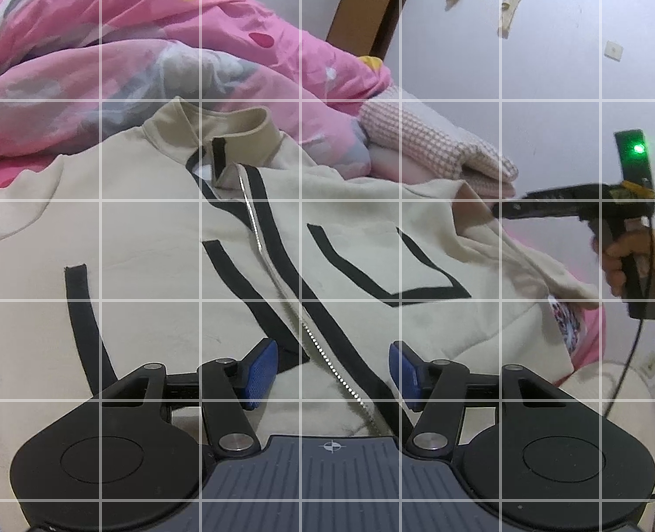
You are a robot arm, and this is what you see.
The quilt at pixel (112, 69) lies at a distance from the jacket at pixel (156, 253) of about 31.0 centimeters.
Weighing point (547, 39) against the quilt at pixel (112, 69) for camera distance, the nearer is the quilt at pixel (112, 69).
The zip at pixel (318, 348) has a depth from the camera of 17.1 centimeters.
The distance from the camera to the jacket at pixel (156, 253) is 20.7 centimeters.
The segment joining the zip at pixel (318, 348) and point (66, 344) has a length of 13.8 centimeters.
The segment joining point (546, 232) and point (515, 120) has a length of 54.0 centimeters.
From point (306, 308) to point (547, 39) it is 171.1 centimeters.
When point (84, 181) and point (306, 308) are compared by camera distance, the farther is point (84, 181).
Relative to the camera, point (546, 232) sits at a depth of 118.6 centimeters.
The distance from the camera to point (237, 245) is 24.9 centimeters.
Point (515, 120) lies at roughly 121.7 centimeters from the camera.
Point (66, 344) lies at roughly 12.2 centimeters from the camera.
